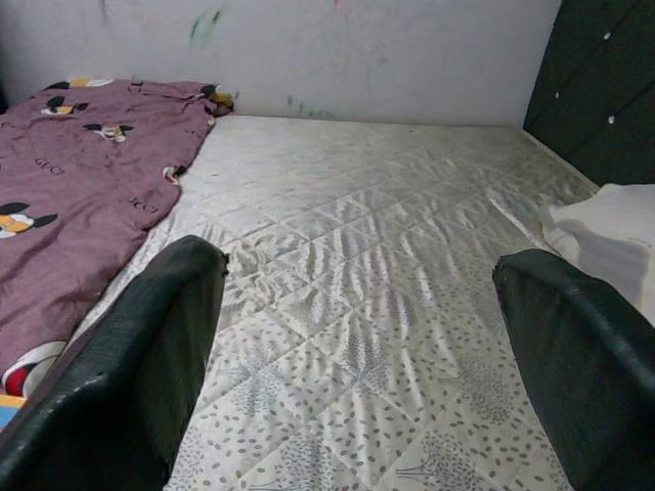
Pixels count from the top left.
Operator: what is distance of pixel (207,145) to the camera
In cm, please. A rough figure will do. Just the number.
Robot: 119
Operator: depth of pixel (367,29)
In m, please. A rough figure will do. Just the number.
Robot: 1.33
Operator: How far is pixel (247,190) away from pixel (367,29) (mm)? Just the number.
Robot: 731
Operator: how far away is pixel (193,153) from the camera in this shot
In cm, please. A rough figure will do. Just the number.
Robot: 112
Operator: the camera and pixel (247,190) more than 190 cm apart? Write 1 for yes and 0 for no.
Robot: 0
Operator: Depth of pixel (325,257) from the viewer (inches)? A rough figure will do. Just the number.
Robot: 30
